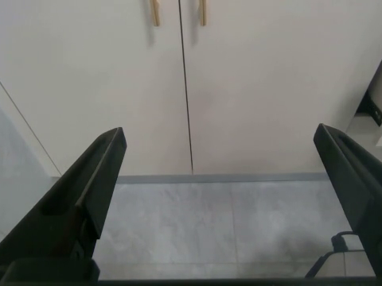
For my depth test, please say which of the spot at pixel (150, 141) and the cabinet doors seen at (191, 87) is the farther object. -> The spot at pixel (150, 141).
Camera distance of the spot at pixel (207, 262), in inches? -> 27.2 inches.
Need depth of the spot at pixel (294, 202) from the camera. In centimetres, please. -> 80.5 centimetres.
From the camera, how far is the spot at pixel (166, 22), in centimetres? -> 46.6 centimetres.
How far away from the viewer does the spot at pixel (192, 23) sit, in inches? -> 18.4 inches.
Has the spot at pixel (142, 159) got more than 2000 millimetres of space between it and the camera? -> No.
